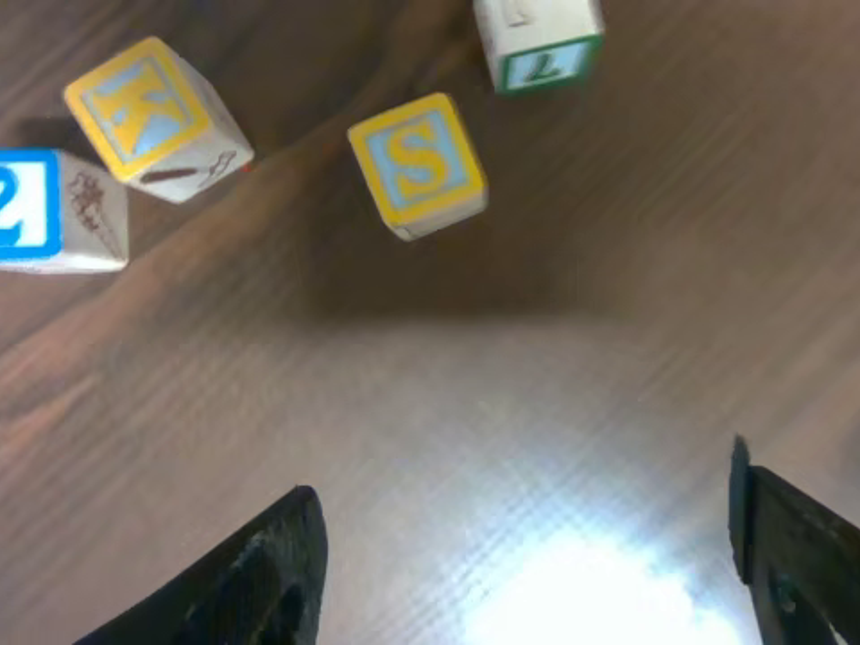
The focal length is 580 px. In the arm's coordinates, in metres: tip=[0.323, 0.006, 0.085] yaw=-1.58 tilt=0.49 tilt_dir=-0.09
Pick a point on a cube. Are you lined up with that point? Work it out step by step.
Cube: at (40, 208)
Going straight down, the gripper lands at: (505, 445)
Gap right in the picture ≈ -0.126 m
Gap up in the picture ≈ 0.067 m
Picture right, in the arm's axes = (cos(yaw), sin(yaw)) = (cos(-1.58), sin(-1.58)) = (-0.009, -1.000)
Picture up, in the arm's axes = (-sin(yaw), cos(yaw)) = (1.000, -0.009)
Move = gap right * picture right + gap up * picture up = -0.126 * (-0.009, -1.000) + 0.067 * (1.000, -0.009) = (0.068, 0.125) m
New position = tip + move = (0.323, 0.006) + (0.068, 0.125) = (0.391, 0.131) m
Distance to move = sqrt(0.068^2 + 0.125^2) = 0.142 m
Lined up (within 0.02 m)? 0.142 >= 0.02, so no
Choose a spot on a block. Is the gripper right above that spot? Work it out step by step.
Block: at (147, 108)
Going straight down, the gripper lands at: (505, 445)
Gap right in the picture ≈ -0.098 m
Gap up in the picture ≈ 0.095 m
Picture right, in the arm's axes = (cos(yaw), sin(yaw)) = (cos(-1.58), sin(-1.58)) = (-0.009, -1.000)
Picture up, in the arm's axes = (-sin(yaw), cos(yaw)) = (1.000, -0.009)
Move = gap right * picture right + gap up * picture up = -0.098 * (-0.009, -1.000) + 0.095 * (1.000, -0.009) = (0.096, 0.097) m
New position = tip + move = (0.323, 0.006) + (0.096, 0.097) = (0.419, 0.103) m
Distance to move = sqrt(0.096^2 + 0.097^2) = 0.136 m
Lined up (within 0.02 m)? 0.136 >= 0.02, so no
